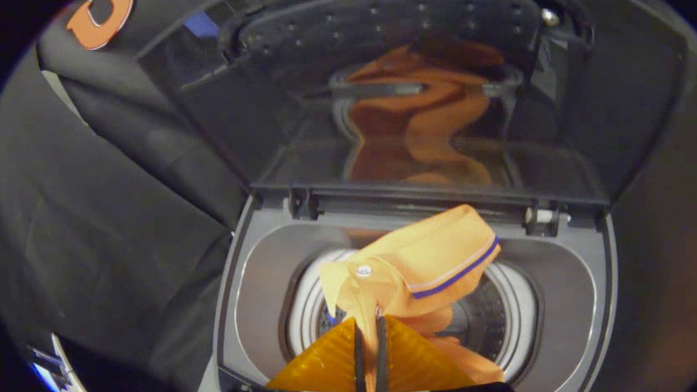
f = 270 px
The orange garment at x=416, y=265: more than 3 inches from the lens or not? Yes
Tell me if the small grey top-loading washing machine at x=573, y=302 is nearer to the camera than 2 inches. No
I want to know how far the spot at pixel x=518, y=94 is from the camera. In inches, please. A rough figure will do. 4 inches
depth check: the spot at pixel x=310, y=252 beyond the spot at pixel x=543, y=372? Yes
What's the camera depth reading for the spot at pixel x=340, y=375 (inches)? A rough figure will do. 3 inches
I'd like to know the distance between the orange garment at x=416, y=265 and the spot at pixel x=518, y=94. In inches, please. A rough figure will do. 5 inches
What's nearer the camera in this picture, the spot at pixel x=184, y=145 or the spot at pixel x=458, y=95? The spot at pixel x=458, y=95
